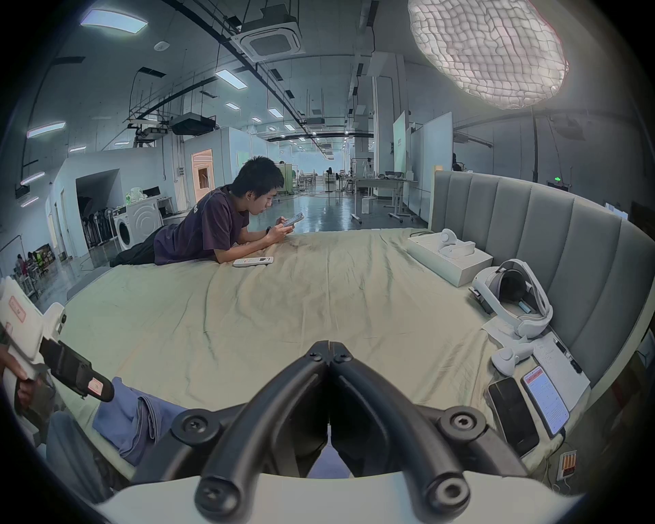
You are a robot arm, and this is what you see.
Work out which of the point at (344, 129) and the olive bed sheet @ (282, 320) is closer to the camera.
olive bed sheet @ (282, 320)
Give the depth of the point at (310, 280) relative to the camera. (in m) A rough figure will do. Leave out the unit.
0.58
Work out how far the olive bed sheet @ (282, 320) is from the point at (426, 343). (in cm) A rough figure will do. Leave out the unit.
31
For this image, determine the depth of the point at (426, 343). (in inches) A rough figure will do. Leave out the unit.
13
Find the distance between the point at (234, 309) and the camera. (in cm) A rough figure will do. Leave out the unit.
45
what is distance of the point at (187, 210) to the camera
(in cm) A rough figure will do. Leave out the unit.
585
